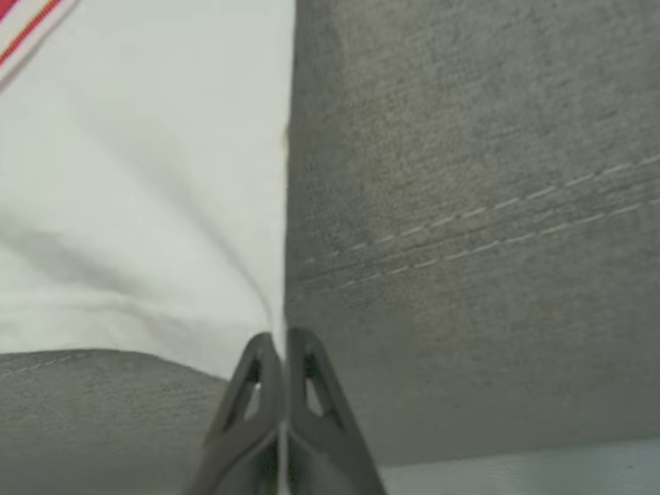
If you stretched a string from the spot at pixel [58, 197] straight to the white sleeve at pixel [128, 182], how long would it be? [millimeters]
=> Approx. 20 millimeters.
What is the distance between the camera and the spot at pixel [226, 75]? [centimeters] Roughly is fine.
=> Approx. 12 centimeters.
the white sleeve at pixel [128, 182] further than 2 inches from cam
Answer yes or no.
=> Yes.
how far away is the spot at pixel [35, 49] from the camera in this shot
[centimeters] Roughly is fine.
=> Approx. 13 centimeters.
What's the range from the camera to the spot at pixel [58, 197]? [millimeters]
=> Approx. 125 millimeters.
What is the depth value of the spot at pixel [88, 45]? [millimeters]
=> Approx. 127 millimeters.
